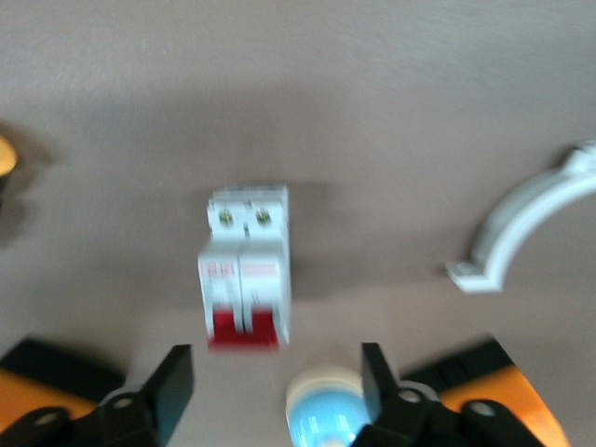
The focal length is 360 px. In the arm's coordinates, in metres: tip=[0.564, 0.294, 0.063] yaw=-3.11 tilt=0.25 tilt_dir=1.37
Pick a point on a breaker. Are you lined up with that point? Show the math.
Breaker: pixel (245, 258)
Going straight down, the gripper lands at: (288, 281)
Gap right in the image ≈ -0.013 m
Gap up in the image ≈ 0.045 m
Image right, in the arm's axes = (cos(yaw), sin(yaw)) = (cos(-3.11), sin(-3.11)) = (-1.000, -0.032)
Image up, in the arm's axes = (-sin(yaw), cos(yaw)) = (0.032, -1.000)
Move = gap right × image right + gap up × image up = -0.013 × (-1.000, -0.032) + 0.045 × (0.032, -1.000) = (0.014, -0.045) m
Target = tip + move = (0.564, 0.294) + (0.014, -0.045) = (0.578, 0.249) m
Length of the move = √(0.014² + (-0.045)²) = 0.047 m
Lined up (within 0.02 m)? 0.047 ≥ 0.02, so no
